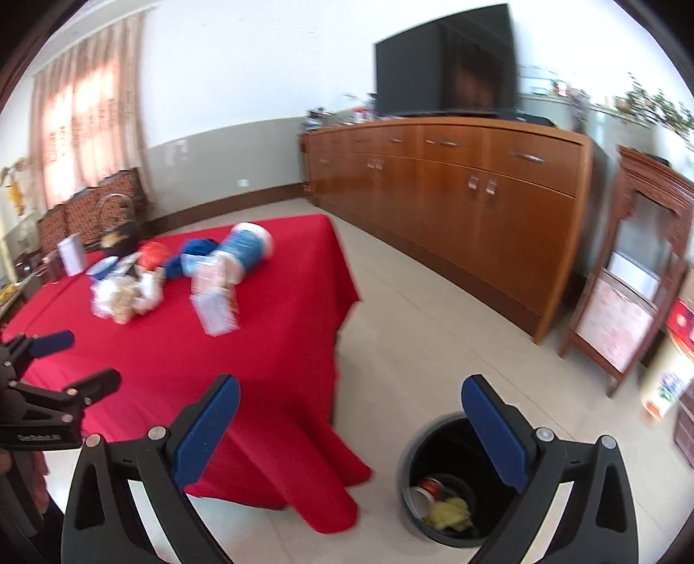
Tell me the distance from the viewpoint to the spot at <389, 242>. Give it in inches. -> 62.8 in.
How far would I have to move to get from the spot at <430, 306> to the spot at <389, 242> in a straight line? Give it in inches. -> 25.4 in.
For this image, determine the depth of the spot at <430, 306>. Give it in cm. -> 108.1 cm.
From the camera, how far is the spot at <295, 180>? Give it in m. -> 2.802 m.
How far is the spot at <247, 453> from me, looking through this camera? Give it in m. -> 0.271 m.
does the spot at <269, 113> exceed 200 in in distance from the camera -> No.
